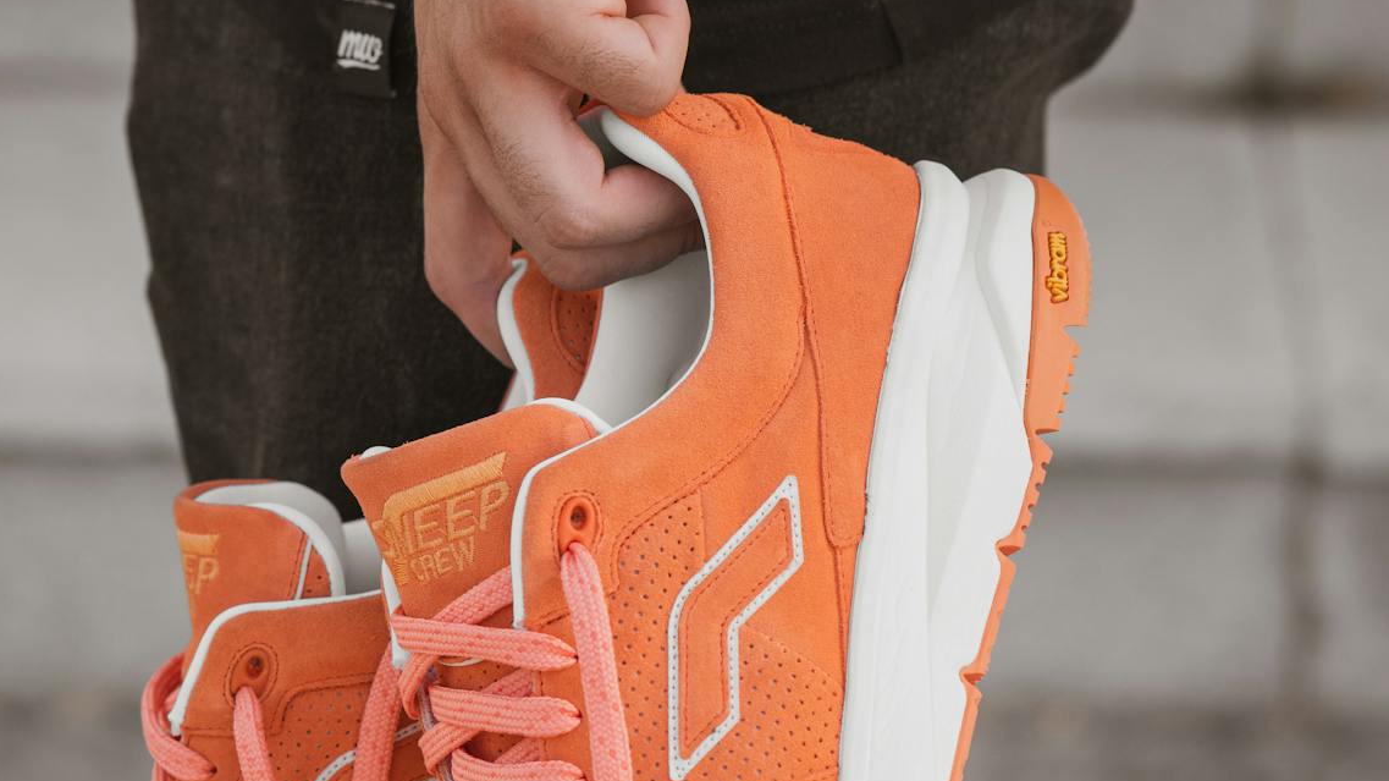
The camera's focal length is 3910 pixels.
> Between the pair of orange sneakers located at (567, 771) and the white midsole located at (904, 644), how far is it?
8.8 cm
> Looking at this photo, what's the depth of the white midsole located at (904, 644)?
89.7 cm
